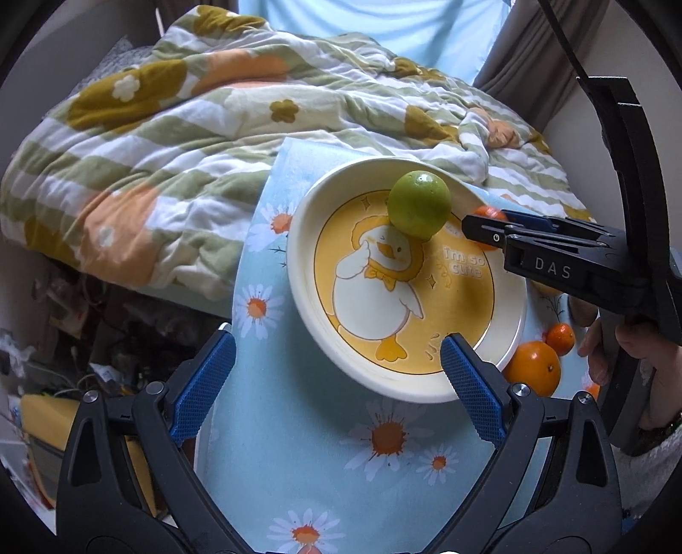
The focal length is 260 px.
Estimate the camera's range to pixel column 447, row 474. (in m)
Roughly 0.140 meters.
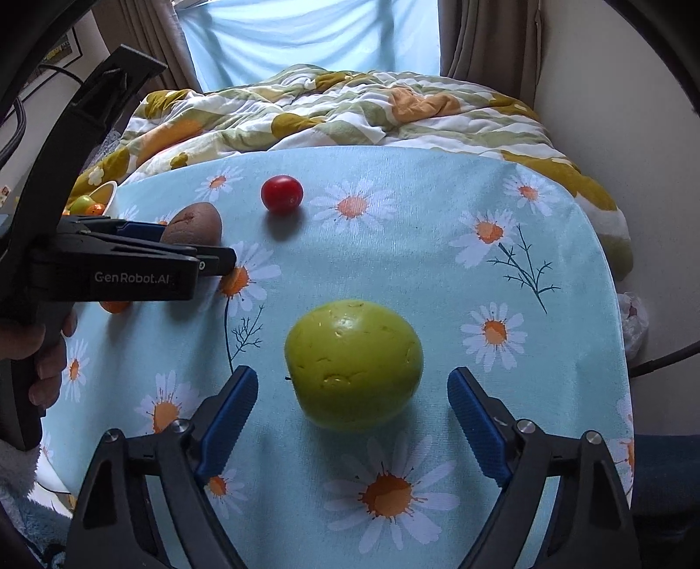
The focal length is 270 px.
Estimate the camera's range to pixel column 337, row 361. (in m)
Roughly 0.084 meters.
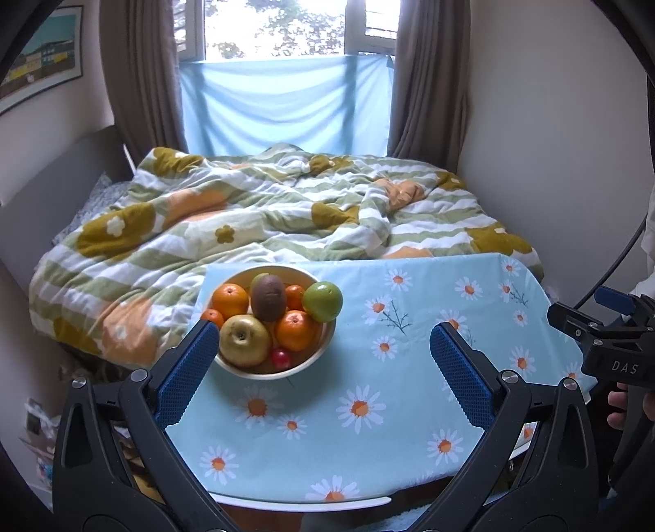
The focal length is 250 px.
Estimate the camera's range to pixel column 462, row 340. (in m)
Roughly 0.088 meters.
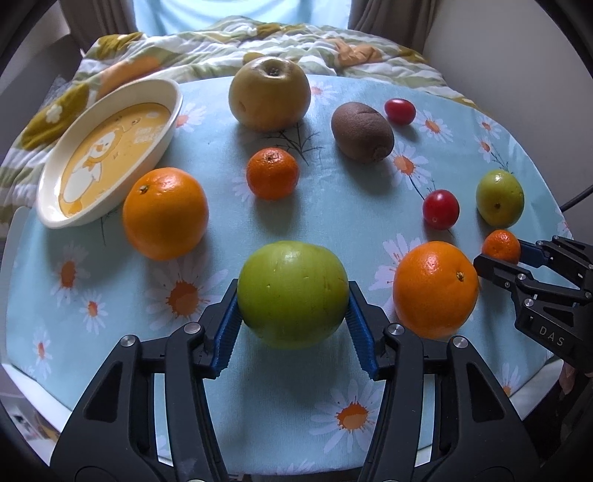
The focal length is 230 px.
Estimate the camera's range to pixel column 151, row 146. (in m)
Roughly 0.138 meters.
